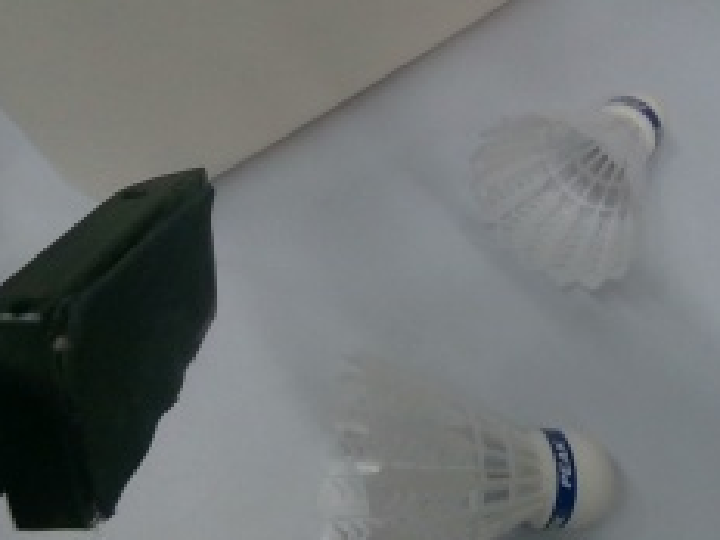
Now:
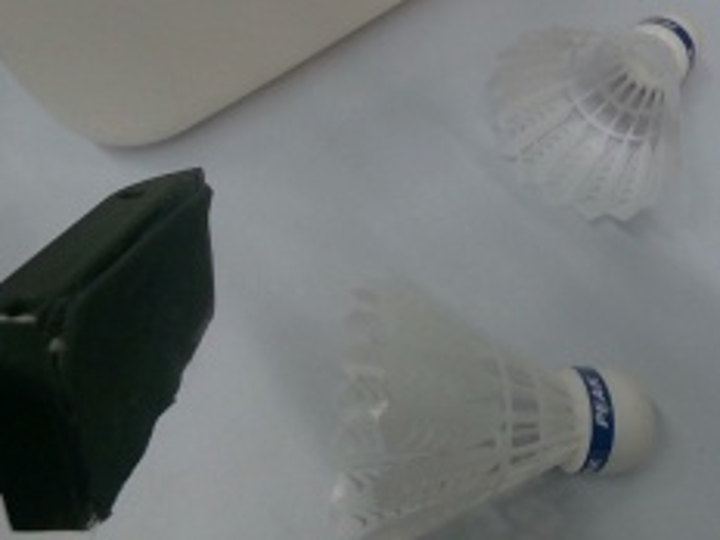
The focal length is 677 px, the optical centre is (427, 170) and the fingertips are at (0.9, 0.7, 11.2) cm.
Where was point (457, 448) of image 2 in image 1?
[434, 505]
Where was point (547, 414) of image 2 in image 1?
[517, 475]
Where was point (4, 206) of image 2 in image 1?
[12, 258]
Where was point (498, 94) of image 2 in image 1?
[481, 165]
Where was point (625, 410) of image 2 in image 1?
[588, 471]
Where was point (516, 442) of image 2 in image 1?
[488, 501]
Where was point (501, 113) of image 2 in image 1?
[483, 182]
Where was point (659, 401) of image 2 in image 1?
[621, 460]
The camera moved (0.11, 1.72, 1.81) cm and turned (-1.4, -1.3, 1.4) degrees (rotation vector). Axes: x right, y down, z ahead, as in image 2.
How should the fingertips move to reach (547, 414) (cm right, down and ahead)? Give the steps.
Same point in image 1: (517, 475)
Lens distortion: small
Without the rotation = (517, 475) rotated by (1.4, 1.3, -1.4) degrees = (539, 454)
Disparity in y = 454 − 414 = 40 px
Pixels from centre = 454 − 170 = 284 px
Depth = (focal length × move down − pixels from centre × move ahead) / disparity = (677 × 1.72 − 284 × 1.81) / 40 = (1164.44 − 514.04) / 40 = 650.4 / 40 = 16.3 cm
Right of the camera = (x − centre x) × depth / focal length = (547 − 427) × 16.3 / 677 = 2.9 cm
Down from the camera = (y − centre y) × depth / focal length = (414 − 170) × 16.3 / 677 = 5.9 cm
Offset = (right, down, depth) − fingertips = (2.9, 5.9, 16.3) − (0.9, 0.7, 11.2) = (2.0, 5.2, 5.1) cm
If I closed now, would that point be between the fingertips? no
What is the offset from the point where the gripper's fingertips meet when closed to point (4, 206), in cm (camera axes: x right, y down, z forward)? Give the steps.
Same point in image 1: (12, 258)
Lens distortion: small
Without the rotation = (12, 258) rotated by (1.4, 1.3, -1.4) degrees = (36, 250)
Disparity in y = 250 − 206 = 44 px
Pixels from centre = 250 − 170 = 80 px
Depth = (focal length × move down − pixels from centre × move ahead) / disparity = (677 × 1.72 − 80 × 1.81) / 44 = (1164.44 − 144.8) / 44 = 1019.64 / 44 = 23.2 cm
Right of the camera = (x − centre x) × depth / focal length = (4 − 427) × 23.2 / 677 = -14.5 cm
Down from the camera = (y − centre y) × depth / focal length = (206 − 170) × 23.2 / 677 = 1.2 cm
Offset = (right, down, depth) − fingertips = (-14.5, 1.2, 23.2) − (0.9, 0.7, 11.2) = (-15.4, 0.5, 12.0) cm
If I closed now, would that point be between the fingertips? no
